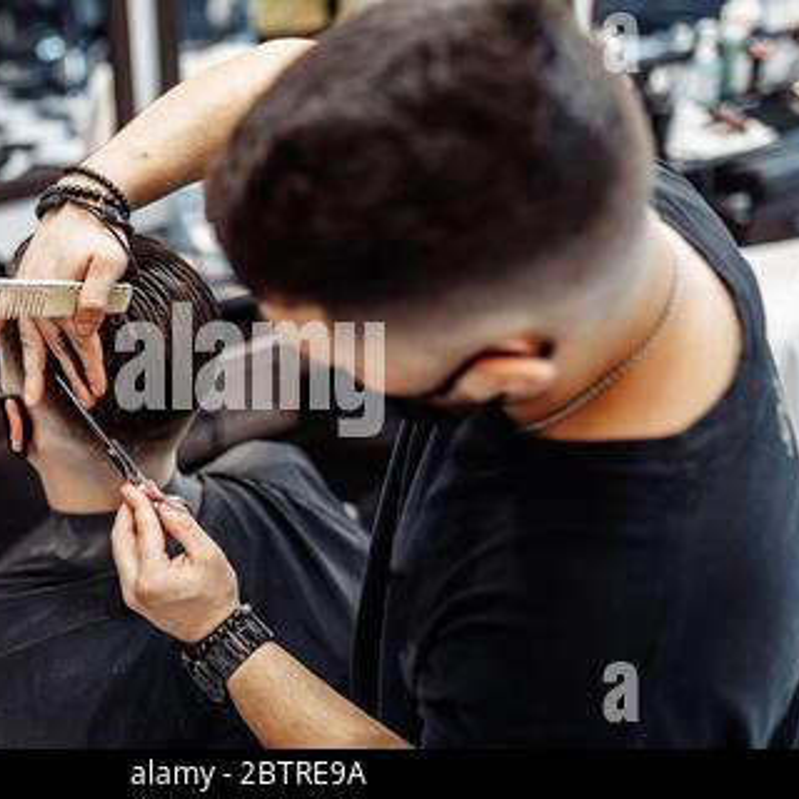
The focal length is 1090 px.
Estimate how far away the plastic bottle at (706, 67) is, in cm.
323.0
